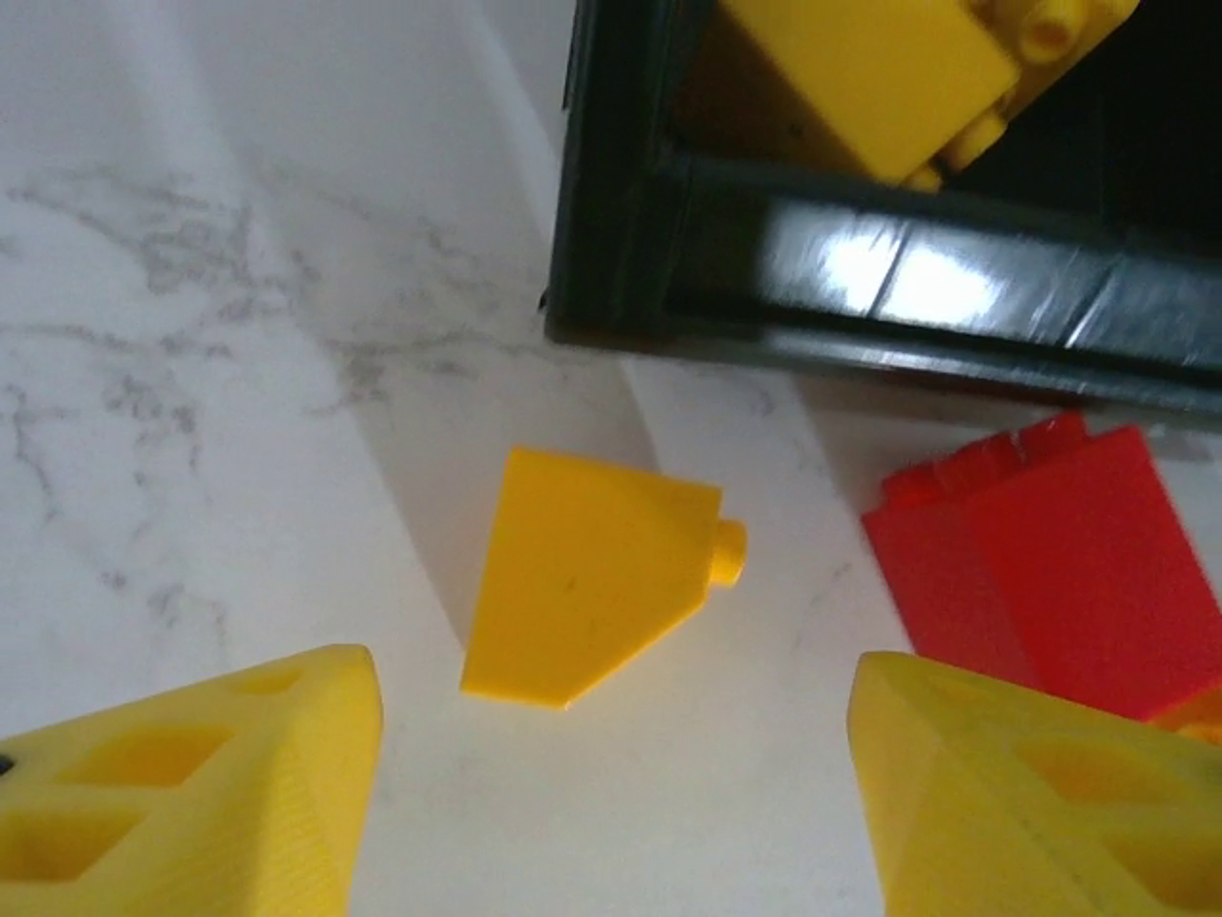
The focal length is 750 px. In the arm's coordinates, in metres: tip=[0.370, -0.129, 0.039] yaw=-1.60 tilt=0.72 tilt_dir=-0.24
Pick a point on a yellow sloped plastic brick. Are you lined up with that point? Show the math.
Yellow sloped plastic brick: at (583, 595)
Spot straight below the gripper: (616, 688)
Error right in the picture ≈ -0.004 m
Error up in the picture ≈ 0.011 m
Picture right, in the arm's axes = (cos(yaw), sin(yaw)) = (cos(-1.60), sin(-1.60)) = (-0.029, -1.000)
Picture up, in the arm's axes = (-sin(yaw), cos(yaw)) = (1.000, -0.029)
Move = error right · picture right + error up · picture up = -0.004 · (-0.029, -1.000) + 0.011 · (1.000, -0.029) = (0.011, 0.004) m
Goal = tip + move = (0.370, -0.129) + (0.011, 0.004) = (0.381, -0.125) m
Distance to move = √(0.011² + 0.004²) = 0.012 m
Lined up (within 0.02 m)? 0.012 < 0.02, so yes
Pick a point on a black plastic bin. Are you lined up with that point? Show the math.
Black plastic bin: at (860, 268)
Spot straight below the gripper: (616, 688)
Error right in the picture ≈ 0.031 m
Error up in the picture ≈ 0.055 m
Picture right, in the arm's axes = (cos(yaw), sin(yaw)) = (cos(-1.60), sin(-1.60)) = (-0.029, -1.000)
Picture up, in the arm's axes = (-sin(yaw), cos(yaw)) = (1.000, -0.029)
Move = error right · picture right + error up · picture up = 0.031 · (-0.029, -1.000) + 0.055 · (1.000, -0.029) = (0.054, -0.033) m
Goal = tip + move = (0.370, -0.129) + (0.054, -0.033) = (0.424, -0.162) m
Distance to move = √(0.054² + (-0.033)²) = 0.063 m
Lined up (within 0.02 m)? 0.063 ≥ 0.02, so no
